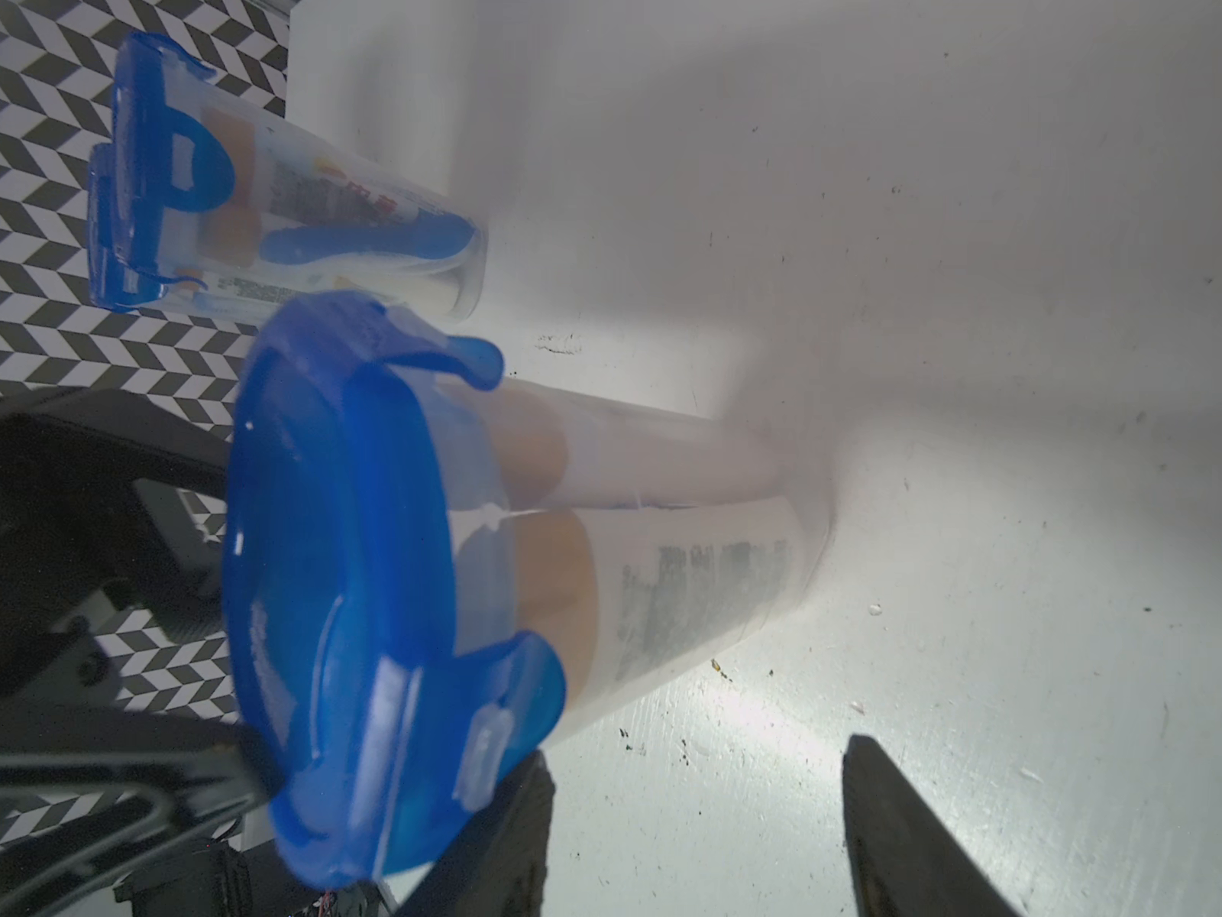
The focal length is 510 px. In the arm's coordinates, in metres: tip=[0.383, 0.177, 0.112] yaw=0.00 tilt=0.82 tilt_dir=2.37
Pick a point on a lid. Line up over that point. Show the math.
Lid: at (393, 714)
Spot straight below the gripper: (848, 661)
Gap right in the picture ~ -0.008 m
Gap up in the picture ~ 0.021 m (as if seen from straight overhead; perspective puts the point's pixel below the landing spot)
Picture right, in the arm's axes = (cos(yaw), sin(yaw)) = (cos(0.00), sin(0.00)) = (1.000, 0.000)
Picture up, in the arm's axes = (-sin(yaw), cos(yaw)) = (0.000, 1.000)
Move = gap right * picture right + gap up * picture up = -0.008 * (1.000, 0.000) + 0.021 * (0.000, 1.000) = (-0.008, 0.021) m
New position = tip + move = (0.383, 0.177) + (-0.008, 0.021) = (0.375, 0.198) m
Distance to move = sqrt((-0.008)**2 + 0.021**2) = 0.022 m
Lined up before moving (within 0.02 m)? 0.022 >= 0.02, so no
